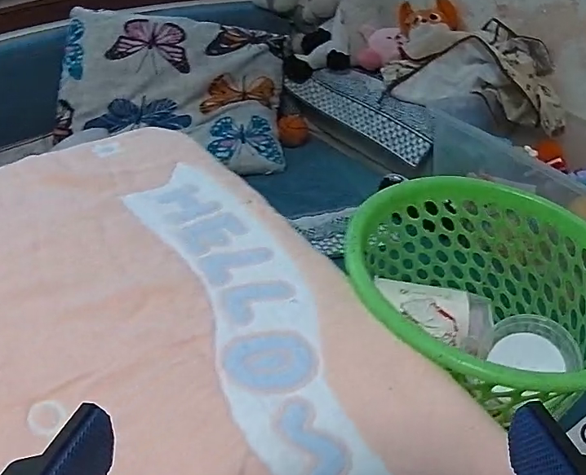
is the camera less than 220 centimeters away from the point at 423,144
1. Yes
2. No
1. Yes
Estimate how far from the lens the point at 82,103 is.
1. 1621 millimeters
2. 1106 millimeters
2. 1106 millimeters
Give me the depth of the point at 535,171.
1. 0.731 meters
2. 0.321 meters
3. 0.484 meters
1. 0.731 meters
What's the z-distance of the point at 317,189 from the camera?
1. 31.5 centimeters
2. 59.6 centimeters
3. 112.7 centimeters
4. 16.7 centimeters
3. 112.7 centimeters
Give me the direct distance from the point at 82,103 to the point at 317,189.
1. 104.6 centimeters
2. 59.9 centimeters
2. 59.9 centimeters
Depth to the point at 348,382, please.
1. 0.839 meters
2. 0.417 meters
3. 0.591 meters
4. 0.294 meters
4. 0.294 meters
